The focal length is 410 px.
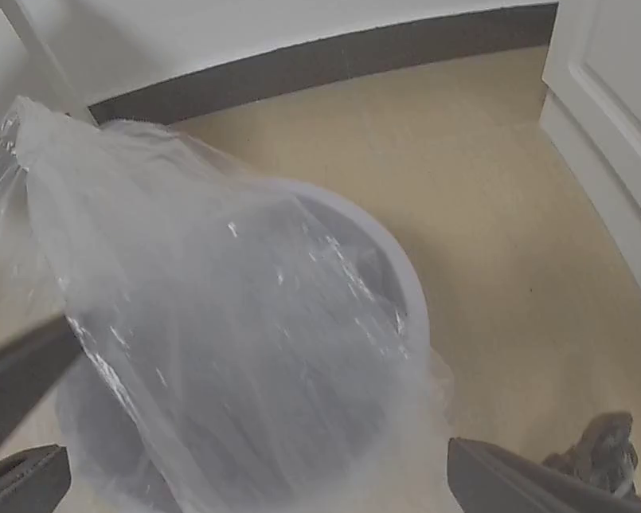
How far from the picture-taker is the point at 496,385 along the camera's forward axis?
424 millimetres

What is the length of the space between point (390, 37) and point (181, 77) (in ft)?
1.204

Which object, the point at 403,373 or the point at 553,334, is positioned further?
the point at 553,334

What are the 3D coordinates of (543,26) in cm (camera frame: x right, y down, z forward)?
(43.2, -42.0, 67.7)

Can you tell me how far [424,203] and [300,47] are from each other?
0.337m

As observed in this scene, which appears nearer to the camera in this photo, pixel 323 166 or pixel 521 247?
pixel 521 247

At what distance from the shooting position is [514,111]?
63.0 centimetres

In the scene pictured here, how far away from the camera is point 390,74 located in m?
0.712

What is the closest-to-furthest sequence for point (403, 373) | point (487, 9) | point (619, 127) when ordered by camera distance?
point (403, 373)
point (619, 127)
point (487, 9)

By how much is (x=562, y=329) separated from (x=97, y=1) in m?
0.772

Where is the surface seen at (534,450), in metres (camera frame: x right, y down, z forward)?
(0.223, 0.195, 0.384)

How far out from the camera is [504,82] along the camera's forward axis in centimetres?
66.9

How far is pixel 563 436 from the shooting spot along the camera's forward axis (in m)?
0.387

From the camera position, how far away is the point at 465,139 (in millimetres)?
609

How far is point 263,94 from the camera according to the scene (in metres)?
0.708

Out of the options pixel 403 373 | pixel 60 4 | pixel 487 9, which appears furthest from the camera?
pixel 487 9

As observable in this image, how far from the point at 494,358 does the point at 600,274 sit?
182 mm

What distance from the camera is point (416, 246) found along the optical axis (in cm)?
52.4

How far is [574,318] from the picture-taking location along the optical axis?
1.472 feet

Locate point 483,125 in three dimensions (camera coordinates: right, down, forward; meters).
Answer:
(0.260, -0.201, 0.621)

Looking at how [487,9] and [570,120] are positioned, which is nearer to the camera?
[570,120]

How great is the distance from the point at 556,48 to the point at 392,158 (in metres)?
0.274

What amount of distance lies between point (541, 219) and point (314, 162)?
332 mm
